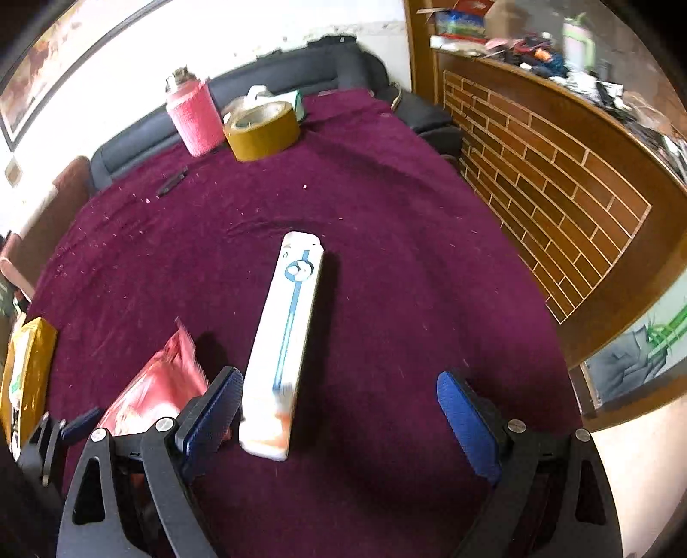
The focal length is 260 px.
Q1. What depth does the camera see the spot at pixel column 378, row 332 at (centimetres)? Answer in a sentence.
A1. The depth of the spot at pixel column 378, row 332 is 15.7 centimeters.

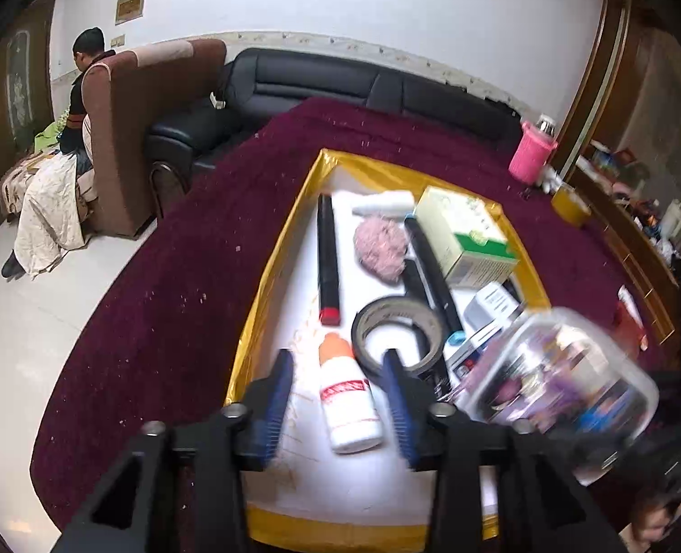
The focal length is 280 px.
Q2. What depth does the camera see the spot at pixel column 347, row 207 at (centimetres)? Answer in a sentence.
A2. The depth of the spot at pixel column 347, row 207 is 27.9 centimeters.

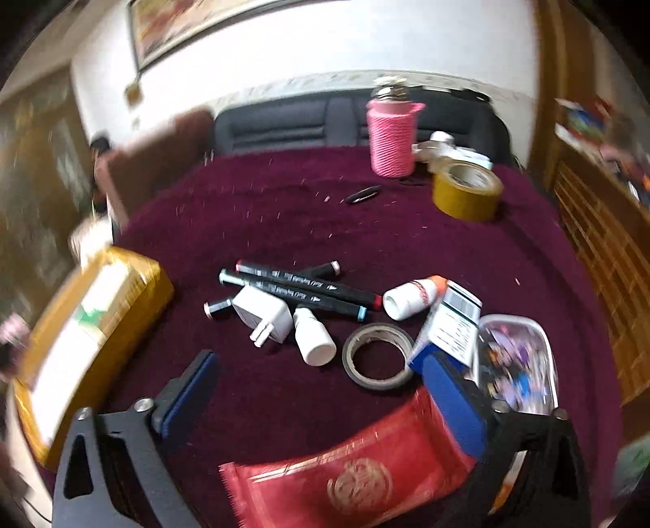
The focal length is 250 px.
Q3. What depth does the camera see the spot at pixel column 351, row 327 at (centimetres)? Answer in a sentence.
A3. The depth of the spot at pixel column 351, row 327 is 21.6 centimeters.

